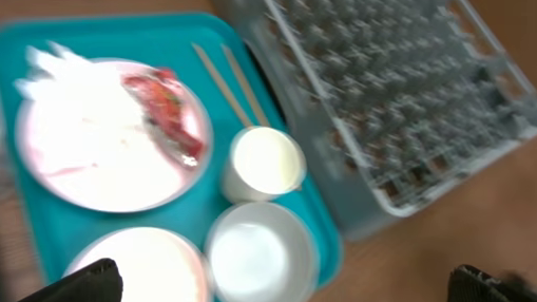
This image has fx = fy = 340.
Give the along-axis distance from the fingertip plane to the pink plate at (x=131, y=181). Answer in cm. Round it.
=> 25
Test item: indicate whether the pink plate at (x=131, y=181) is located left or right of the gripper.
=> left
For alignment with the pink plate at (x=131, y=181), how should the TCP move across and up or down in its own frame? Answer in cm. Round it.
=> left: 17, then down: 12
